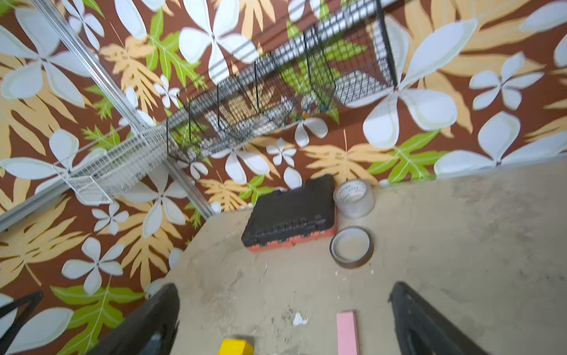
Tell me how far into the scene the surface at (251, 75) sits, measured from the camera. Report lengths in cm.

52.0 centimeters.

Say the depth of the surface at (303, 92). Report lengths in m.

0.517 meters.

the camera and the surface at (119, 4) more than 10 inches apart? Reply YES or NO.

YES.

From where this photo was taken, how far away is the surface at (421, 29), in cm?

39.5 centimeters.

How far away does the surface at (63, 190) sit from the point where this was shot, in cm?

61.0 centimeters.

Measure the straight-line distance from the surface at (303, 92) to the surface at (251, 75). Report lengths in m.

0.131 meters.

